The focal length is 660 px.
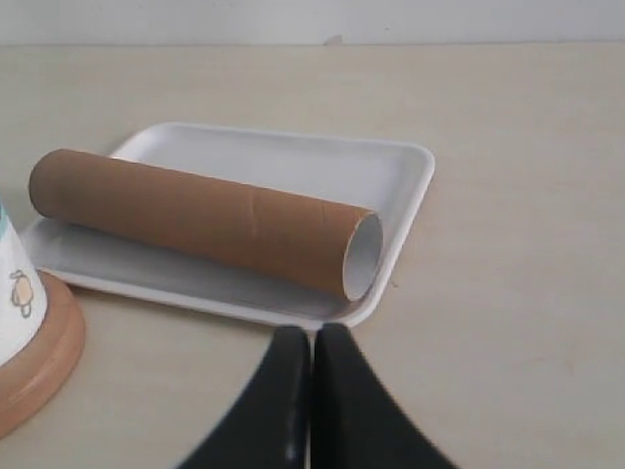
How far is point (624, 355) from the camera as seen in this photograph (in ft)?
1.106

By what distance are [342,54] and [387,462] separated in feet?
2.127

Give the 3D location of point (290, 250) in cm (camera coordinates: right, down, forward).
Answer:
(-1.2, 0.9, 36.4)

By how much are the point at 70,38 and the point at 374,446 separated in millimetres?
834

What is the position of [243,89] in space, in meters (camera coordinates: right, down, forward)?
(-0.068, -0.144, 0.651)

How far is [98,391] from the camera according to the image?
0.367 metres

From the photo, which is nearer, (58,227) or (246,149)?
(58,227)

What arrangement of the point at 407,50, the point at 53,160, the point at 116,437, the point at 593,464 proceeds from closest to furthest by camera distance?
the point at 593,464 → the point at 116,437 → the point at 53,160 → the point at 407,50

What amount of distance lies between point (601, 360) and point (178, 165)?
0.348 m

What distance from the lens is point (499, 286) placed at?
1.266ft

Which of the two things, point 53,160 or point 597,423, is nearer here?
point 597,423

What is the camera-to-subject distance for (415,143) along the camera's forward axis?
525 mm

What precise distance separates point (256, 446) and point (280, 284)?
329 millimetres

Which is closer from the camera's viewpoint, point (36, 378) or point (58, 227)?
point (36, 378)

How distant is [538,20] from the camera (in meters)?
0.623

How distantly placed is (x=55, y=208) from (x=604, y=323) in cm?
34.3

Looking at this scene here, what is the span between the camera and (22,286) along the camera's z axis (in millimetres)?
362

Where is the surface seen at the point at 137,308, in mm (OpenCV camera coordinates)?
(-108, 45, 415)

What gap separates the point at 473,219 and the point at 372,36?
0.320 m

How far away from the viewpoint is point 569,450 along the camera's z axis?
30.1 centimetres

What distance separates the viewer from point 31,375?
1.171 feet

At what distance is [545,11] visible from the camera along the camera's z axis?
2.020 ft

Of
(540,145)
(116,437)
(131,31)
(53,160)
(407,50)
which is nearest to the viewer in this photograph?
(116,437)
